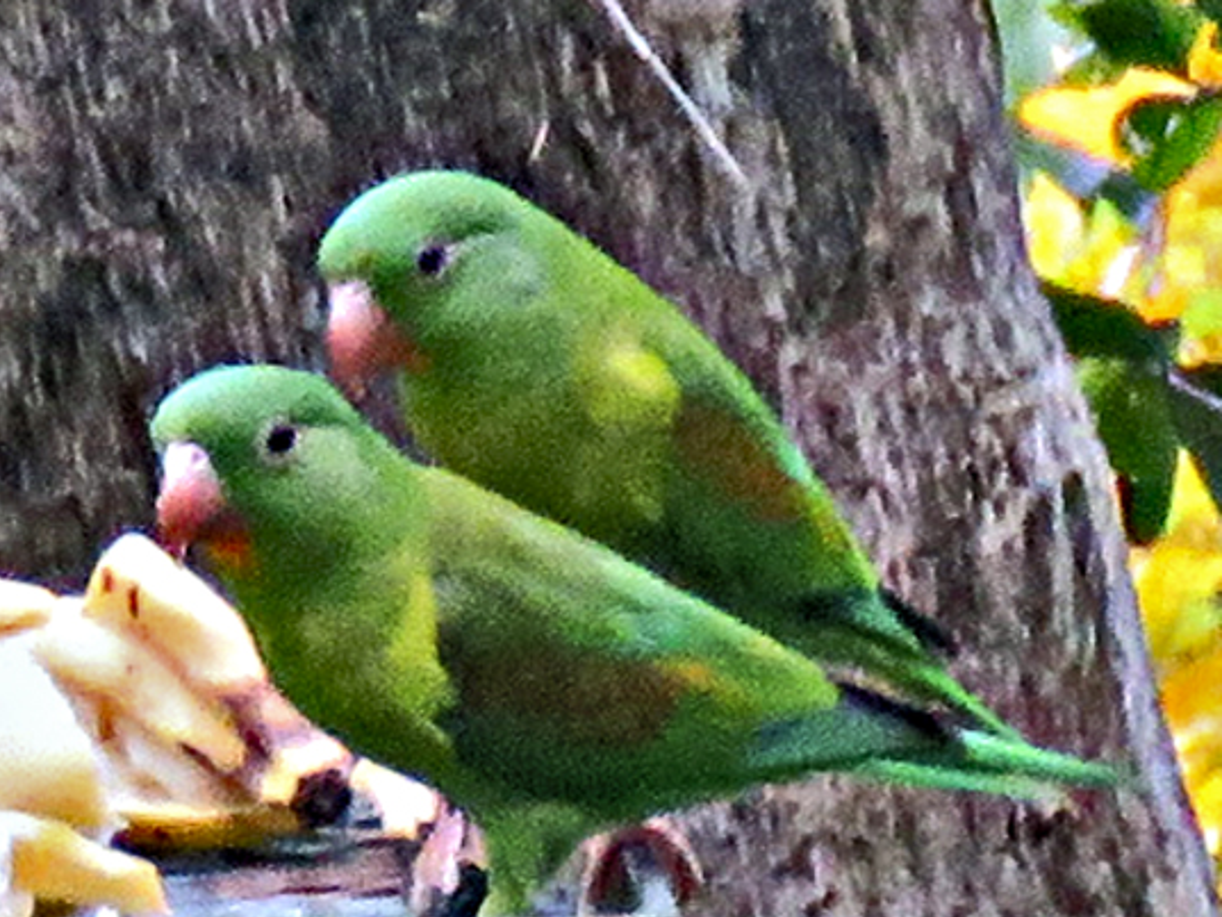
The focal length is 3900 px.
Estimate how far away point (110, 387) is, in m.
0.882
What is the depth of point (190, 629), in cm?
70.5
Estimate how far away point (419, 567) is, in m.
0.635
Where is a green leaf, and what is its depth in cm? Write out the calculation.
Pixel: (1134, 438)
Endpoints: (1116, 360), (1157, 538)
Size in pixels = √((1157 - 1116)² + (538 - 360)²) = 183 px
Actual size ≈ 4.7 cm
Distance from the camera = focal length · actual size / size in pixels = 3900 · 4.7 / 183 = 100.2 cm
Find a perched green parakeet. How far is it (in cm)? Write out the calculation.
Pixel: (508, 640)
Endpoints: (167, 483), (1109, 777)
Size in pixels = √((1109 - 167)² + (777 - 483)²) = 987 px
Actual size ≈ 16.0 cm
Distance from the camera = focal length · actual size / size in pixels = 3900 · 16.0 / 987 = 63.2 cm
